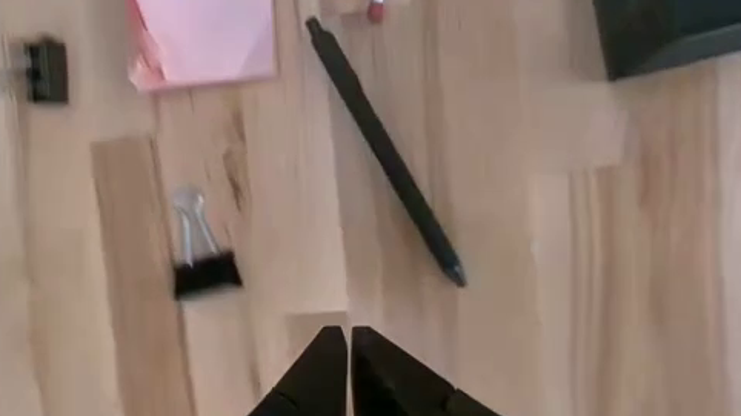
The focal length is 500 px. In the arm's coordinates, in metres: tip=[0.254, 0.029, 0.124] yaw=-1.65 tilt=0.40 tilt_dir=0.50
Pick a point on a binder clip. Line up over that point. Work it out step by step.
Binder clip: at (199, 257)
Going straight down, the gripper lands at: (391, 288)
Gap right in the image: about -0.099 m
Gap up in the image: about 0.015 m
Image right, in the arm's axes = (cos(yaw), sin(yaw)) = (cos(-1.65), sin(-1.65)) = (-0.079, -0.997)
Image up, in the arm's axes = (-sin(yaw), cos(yaw)) = (0.997, -0.079)
Move = gap right * image right + gap up * image up = -0.099 * (-0.079, -0.997) + 0.015 * (0.997, -0.079) = (0.023, 0.098) m
Goal = tip + move = (0.254, 0.029) + (0.023, 0.098) = (0.277, 0.127) m
Length of the move = sqrt(0.023^2 + 0.098^2) = 0.101 m
Lined up already (within 0.02 m)? 0.101 >= 0.02, so no
